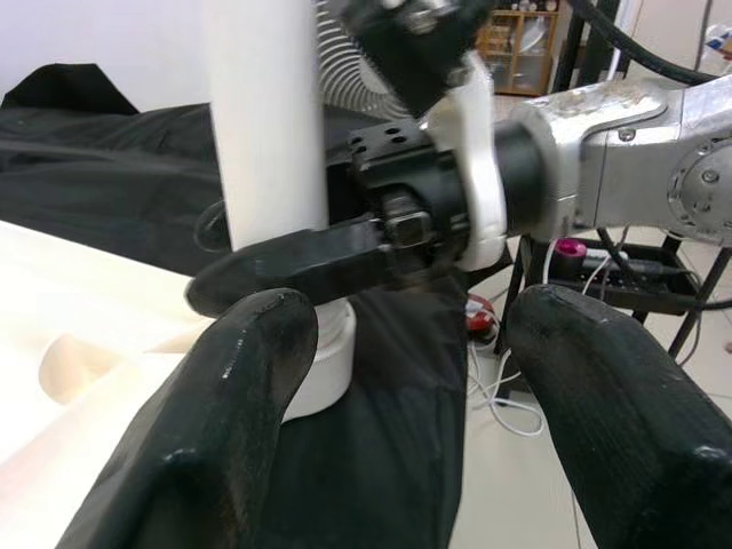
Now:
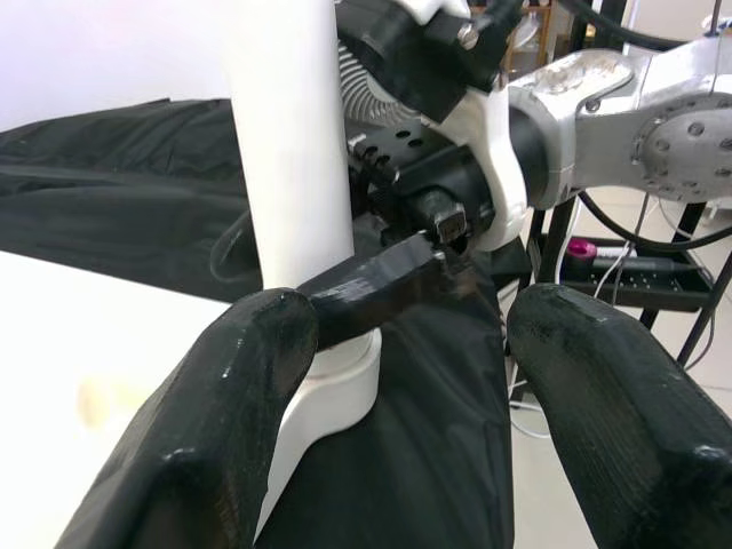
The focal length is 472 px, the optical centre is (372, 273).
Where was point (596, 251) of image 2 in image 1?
[586, 251]
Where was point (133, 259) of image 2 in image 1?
[118, 235]
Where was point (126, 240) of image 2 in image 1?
[112, 217]
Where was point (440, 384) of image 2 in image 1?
[409, 370]
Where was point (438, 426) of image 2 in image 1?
[403, 408]
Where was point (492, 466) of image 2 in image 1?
[452, 449]
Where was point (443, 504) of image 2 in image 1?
[400, 483]
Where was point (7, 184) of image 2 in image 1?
out of view
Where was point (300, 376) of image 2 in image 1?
on the gripper
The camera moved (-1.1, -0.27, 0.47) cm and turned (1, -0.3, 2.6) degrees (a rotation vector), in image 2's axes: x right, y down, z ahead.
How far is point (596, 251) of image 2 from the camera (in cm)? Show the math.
In image 1: (586, 251)
Lens distortion: small
Without the rotation = (586, 251) rotated by (-1, 0.3, -2.6) degrees = (588, 249)
Parallax in x = 588 − 596 = -8 px, too small to triangulate
Estimated depth ≈ 85.0 cm
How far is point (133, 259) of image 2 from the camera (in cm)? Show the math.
In image 1: (118, 235)
Lens distortion: small
Without the rotation = (118, 235) rotated by (-1, 0.3, -2.6) degrees = (120, 255)
Parallax in x = 120 − 133 = -13 px
Pixels from centre = 120 − 372 = -252 px
Depth = (focal length × move right − pixels from centre × move ahead) ÷ parallax = (472 × (-1.1) − (-252) × 0.47) ÷ (-13) = (-519.2 − (-118.44)) ÷ (-13) = -400.76 ÷ (-13) = 30.8 cm
